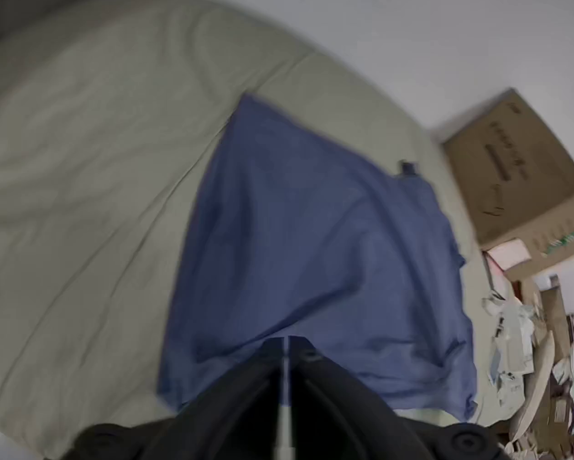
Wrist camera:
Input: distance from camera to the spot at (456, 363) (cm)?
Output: 40.7 centimetres
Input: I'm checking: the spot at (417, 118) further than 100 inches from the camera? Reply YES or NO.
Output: NO
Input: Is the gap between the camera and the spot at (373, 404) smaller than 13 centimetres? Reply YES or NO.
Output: YES
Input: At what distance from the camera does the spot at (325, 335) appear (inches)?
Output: 11.3 inches
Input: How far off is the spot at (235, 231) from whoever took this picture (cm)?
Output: 27.9 centimetres
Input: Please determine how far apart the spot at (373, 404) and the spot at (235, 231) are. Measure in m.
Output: 0.238 metres
